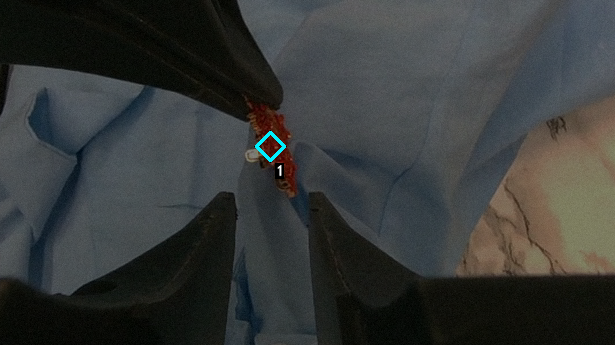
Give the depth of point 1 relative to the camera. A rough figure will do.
15 cm

